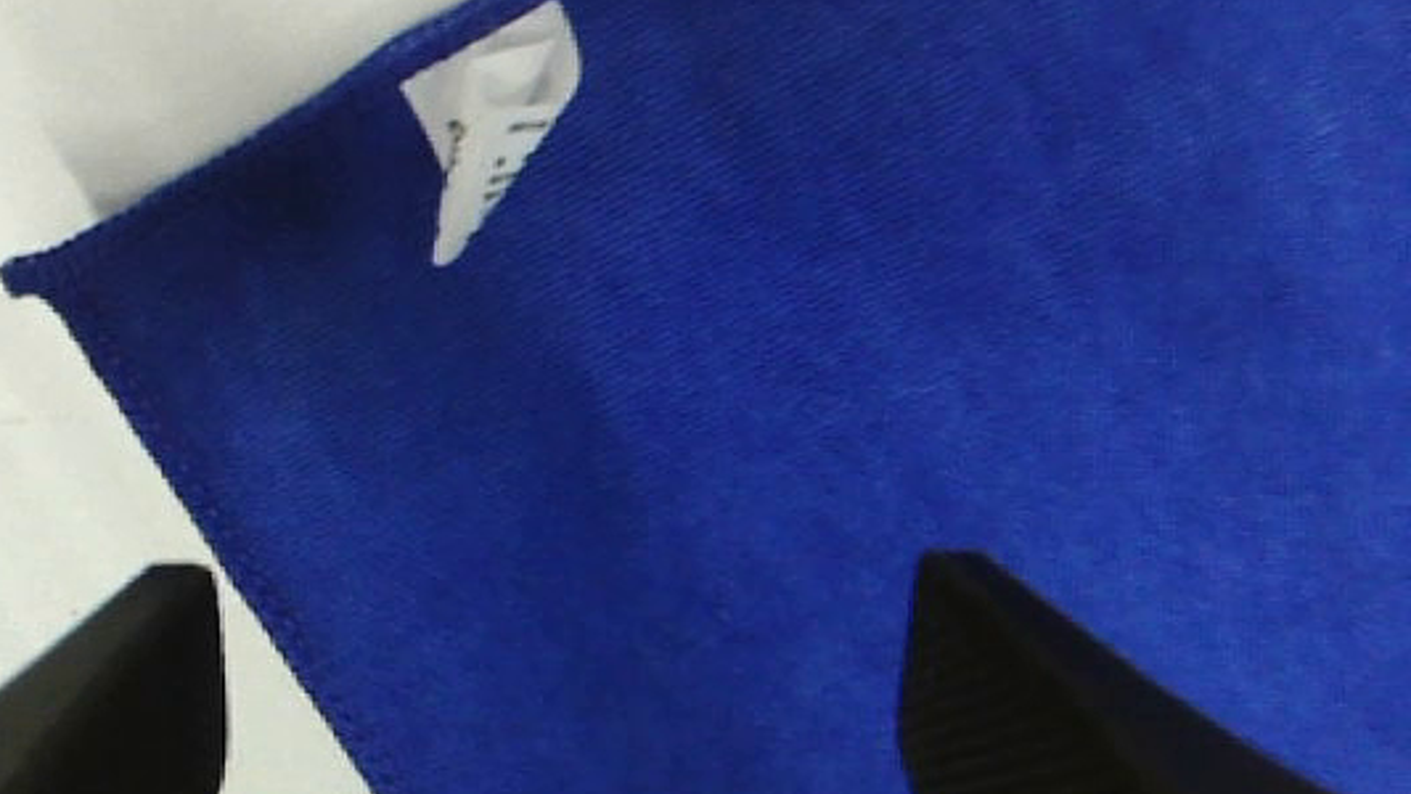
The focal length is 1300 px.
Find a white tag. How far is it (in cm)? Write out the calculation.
Pixel: (491, 101)
Edge pixels: (415, 75), (527, 155)
Size in the image = √((527 - 415)² + (155 - 75)²) = 138 px
True size ≈ 1.9 cm
Distance from the camera = focal length · true size / size in the image = 1300 · 1.9 / 138 = 17.9 cm
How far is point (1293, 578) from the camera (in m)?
0.198
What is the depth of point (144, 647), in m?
0.099
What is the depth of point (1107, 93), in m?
0.185
